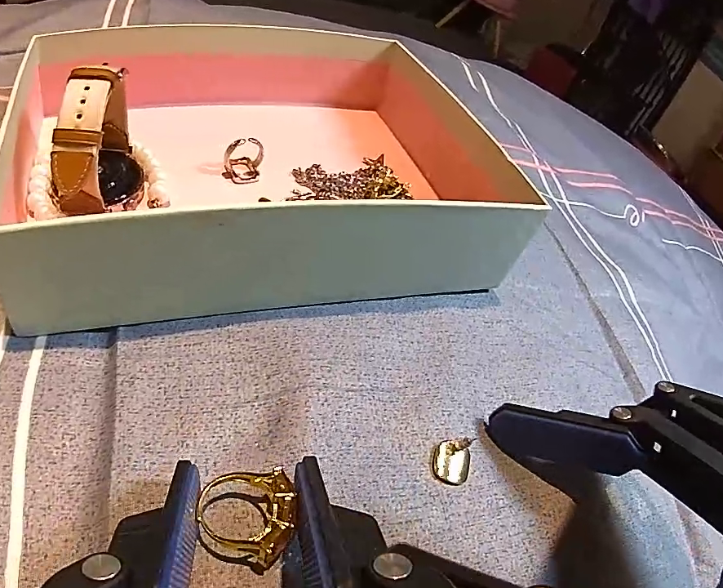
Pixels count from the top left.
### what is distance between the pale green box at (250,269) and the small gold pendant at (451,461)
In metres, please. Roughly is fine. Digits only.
0.09

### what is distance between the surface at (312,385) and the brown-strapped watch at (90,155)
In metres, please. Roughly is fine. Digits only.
0.11

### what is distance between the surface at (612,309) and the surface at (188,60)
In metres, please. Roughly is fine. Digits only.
0.27

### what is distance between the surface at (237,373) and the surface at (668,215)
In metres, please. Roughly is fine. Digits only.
0.48

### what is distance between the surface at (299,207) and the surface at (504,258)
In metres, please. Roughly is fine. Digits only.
0.10

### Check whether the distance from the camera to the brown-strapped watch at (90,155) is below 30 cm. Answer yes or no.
Yes

